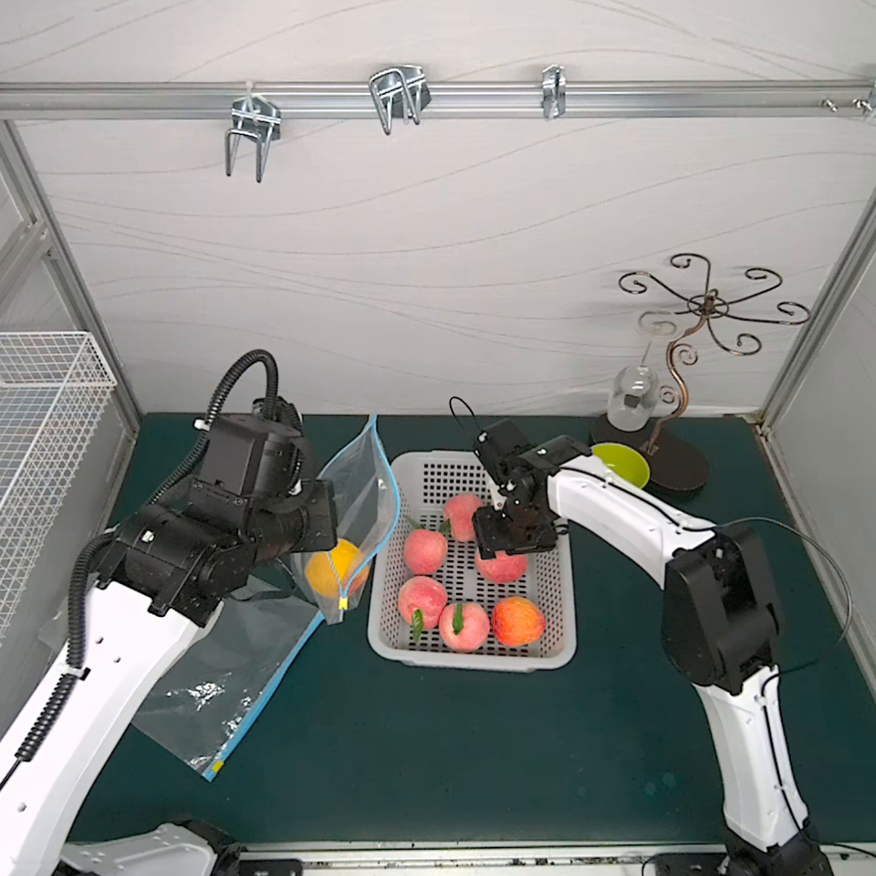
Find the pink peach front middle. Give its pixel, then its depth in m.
(465, 626), 0.891 m
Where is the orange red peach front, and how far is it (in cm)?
(517, 621), 90.3 cm
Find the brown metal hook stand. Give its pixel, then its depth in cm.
(672, 458), 114.9 cm
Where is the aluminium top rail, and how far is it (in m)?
(828, 99), 0.801 m
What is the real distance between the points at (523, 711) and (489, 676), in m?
0.063
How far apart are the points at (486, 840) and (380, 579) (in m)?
0.341
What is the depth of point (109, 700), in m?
0.415
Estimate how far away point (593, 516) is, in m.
0.674
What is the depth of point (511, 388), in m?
1.217
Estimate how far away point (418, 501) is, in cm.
108.6
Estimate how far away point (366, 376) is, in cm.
116.1
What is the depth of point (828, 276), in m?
1.051
